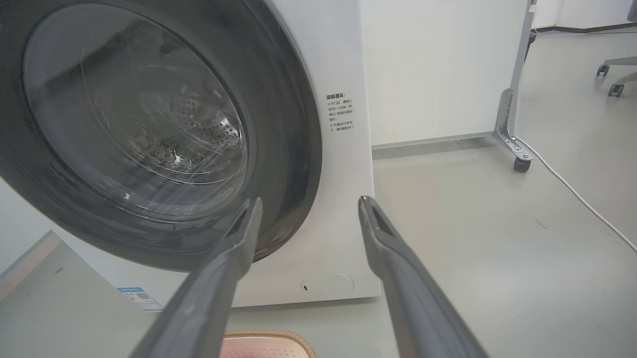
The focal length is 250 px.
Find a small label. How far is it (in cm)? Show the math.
Location: (339, 103)
Opposite edges: (338, 93), (343, 130)
Size in the image = sqrt((343 - 338)^2 + (130 - 93)^2) = 37 px
Physical size ≈ 4.3 cm
Distance = focal length * physical size / size in the image = 250 * 4.3 / 37 = 29.1 cm
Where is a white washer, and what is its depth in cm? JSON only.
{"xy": [315, 270], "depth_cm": 44.7}
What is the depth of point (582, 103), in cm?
98.4
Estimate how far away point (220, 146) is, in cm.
37.5
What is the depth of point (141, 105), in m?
0.345
